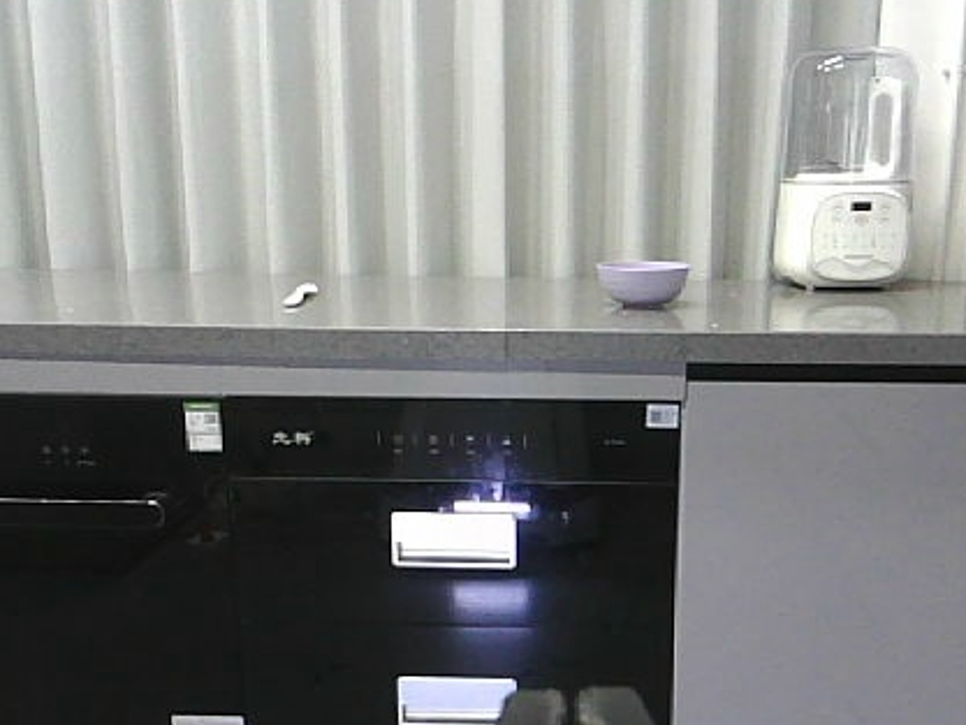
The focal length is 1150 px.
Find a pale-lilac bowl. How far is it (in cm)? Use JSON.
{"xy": [642, 279], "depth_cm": 157.8}
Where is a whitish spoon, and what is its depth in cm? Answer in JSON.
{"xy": [302, 295], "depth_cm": 168.4}
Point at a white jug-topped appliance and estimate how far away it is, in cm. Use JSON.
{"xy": [849, 172], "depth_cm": 182.7}
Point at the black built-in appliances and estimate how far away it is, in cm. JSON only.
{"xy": [251, 594], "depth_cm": 155.6}
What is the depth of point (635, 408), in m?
1.464
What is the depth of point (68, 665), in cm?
158.9
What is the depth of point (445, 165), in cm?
201.8
